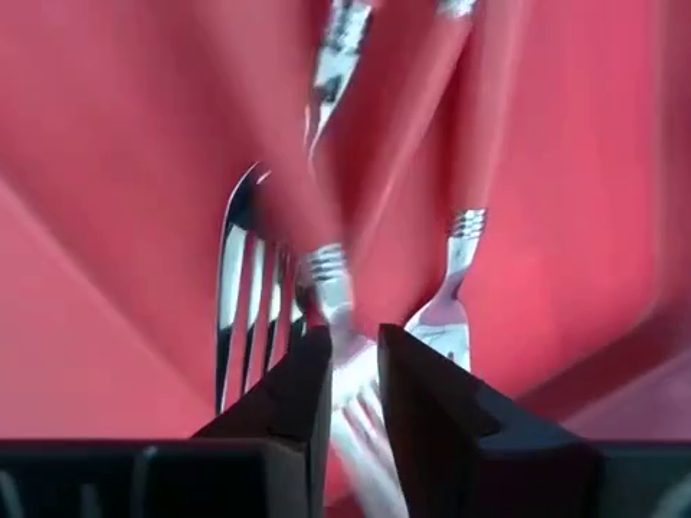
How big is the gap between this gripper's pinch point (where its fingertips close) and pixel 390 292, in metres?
0.038

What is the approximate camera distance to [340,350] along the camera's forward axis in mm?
122

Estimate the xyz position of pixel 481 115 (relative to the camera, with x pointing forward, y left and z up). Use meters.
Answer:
(0.121, -0.034, 0.036)

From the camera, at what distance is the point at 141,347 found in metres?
0.128

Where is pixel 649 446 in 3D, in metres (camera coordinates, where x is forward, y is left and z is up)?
(0.037, -0.024, -0.015)

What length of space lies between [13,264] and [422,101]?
106 mm

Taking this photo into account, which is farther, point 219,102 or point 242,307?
point 242,307

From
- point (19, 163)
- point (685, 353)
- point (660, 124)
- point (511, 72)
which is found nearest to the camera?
point (19, 163)

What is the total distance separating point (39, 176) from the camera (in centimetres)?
10.0

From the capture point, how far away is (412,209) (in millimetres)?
133

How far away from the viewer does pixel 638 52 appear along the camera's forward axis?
137 mm

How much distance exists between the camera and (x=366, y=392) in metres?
0.126

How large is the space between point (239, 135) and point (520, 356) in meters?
0.137

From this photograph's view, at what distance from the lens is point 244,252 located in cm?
12.0

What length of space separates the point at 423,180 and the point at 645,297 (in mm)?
123

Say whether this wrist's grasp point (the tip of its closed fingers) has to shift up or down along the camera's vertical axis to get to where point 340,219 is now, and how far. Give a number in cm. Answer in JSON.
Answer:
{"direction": "up", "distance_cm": 2.9}

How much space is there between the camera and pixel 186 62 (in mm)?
100

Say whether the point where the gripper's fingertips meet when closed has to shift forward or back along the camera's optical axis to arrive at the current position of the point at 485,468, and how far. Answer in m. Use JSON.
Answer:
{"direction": "back", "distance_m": 0.053}

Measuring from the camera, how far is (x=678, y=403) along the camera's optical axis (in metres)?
0.183

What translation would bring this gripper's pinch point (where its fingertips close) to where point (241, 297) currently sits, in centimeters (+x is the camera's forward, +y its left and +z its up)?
(1.6, 3.2, 0.9)

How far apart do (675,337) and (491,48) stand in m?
0.151

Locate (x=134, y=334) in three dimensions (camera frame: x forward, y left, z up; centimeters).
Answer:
(12.6, 5.9, -2.1)

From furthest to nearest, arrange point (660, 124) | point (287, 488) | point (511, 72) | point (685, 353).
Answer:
point (685, 353), point (660, 124), point (511, 72), point (287, 488)

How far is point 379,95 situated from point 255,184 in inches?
1.46

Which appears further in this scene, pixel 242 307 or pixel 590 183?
pixel 590 183

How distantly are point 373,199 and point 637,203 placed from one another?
0.340 ft

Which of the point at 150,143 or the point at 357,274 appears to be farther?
the point at 357,274
